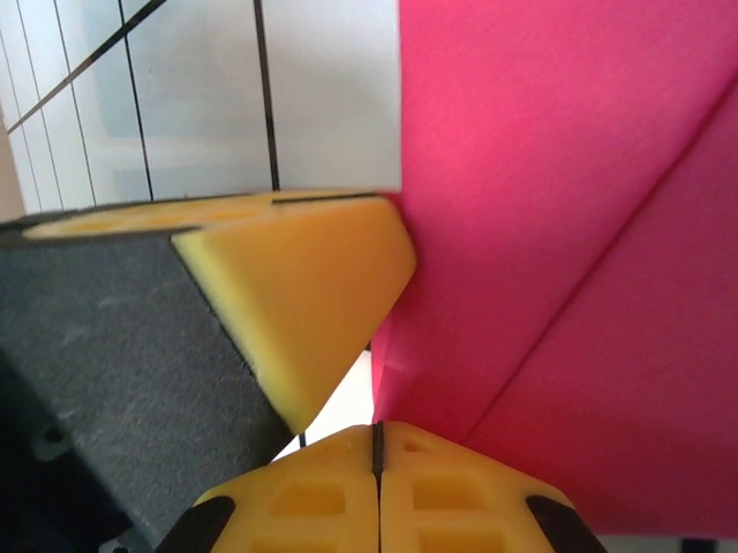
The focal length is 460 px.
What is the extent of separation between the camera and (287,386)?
6.8 centimetres

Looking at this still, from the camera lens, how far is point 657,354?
0.062 meters

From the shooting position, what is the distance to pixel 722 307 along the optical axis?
55mm

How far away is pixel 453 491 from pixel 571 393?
0.079ft

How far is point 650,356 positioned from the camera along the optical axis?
6.2cm

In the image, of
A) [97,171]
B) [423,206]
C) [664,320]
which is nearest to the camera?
[664,320]

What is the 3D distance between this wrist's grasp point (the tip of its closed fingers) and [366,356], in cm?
2.3

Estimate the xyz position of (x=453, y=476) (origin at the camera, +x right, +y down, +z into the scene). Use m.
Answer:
(0.013, 0.030, 0.069)

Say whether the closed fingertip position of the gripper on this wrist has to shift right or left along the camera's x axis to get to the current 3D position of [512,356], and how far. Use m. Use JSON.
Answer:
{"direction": "right", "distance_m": 0.023}

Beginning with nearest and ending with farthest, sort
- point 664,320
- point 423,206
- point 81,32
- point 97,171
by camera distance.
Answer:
point 664,320 < point 423,206 < point 81,32 < point 97,171

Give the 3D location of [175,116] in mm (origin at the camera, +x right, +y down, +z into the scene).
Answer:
(-68, -58, 161)

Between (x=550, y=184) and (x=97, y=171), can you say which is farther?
(x=97, y=171)

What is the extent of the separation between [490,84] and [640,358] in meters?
0.046

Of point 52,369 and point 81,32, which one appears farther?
point 81,32

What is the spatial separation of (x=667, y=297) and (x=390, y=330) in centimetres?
5.3

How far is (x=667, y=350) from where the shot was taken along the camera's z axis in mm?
61

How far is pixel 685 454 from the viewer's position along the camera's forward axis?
6.2cm

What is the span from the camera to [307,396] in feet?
0.225

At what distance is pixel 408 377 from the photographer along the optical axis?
97 mm

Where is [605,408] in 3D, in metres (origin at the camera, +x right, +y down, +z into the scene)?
(0.036, 0.019, 0.069)

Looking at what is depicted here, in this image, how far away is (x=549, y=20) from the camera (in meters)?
0.062

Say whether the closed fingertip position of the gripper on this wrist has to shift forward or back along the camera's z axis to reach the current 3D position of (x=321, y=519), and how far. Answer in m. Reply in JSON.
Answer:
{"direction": "back", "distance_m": 0.035}

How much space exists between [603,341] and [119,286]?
6.9cm

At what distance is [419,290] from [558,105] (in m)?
0.041

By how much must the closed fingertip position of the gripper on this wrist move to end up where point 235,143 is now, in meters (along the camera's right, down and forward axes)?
(-0.041, -0.075, 0.041)

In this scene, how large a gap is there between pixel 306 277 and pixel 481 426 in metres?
0.045

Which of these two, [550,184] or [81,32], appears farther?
[81,32]
